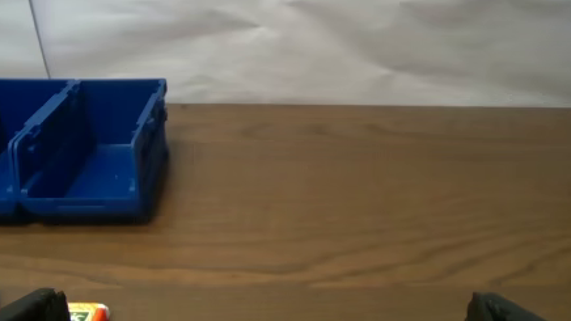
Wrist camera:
Q1. Please identify which of the spot at (520, 207) and the spot at (540, 76) is nearest the camera.
A1. The spot at (520, 207)

Q2. So how far away from us is the spot at (225, 296) in this picture? A rough figure will do.
A2. About 311 mm

Q3. Camera-to-spot at (49, 232) range? A rough figure will do.
A3. About 363 mm

Q4. Find the distance between the spot at (250, 67) and the camera. A rough figure will do.
A4. About 588 mm

Q5. Farther one, the spot at (349, 215) or the spot at (537, 13)?
A5. The spot at (537, 13)

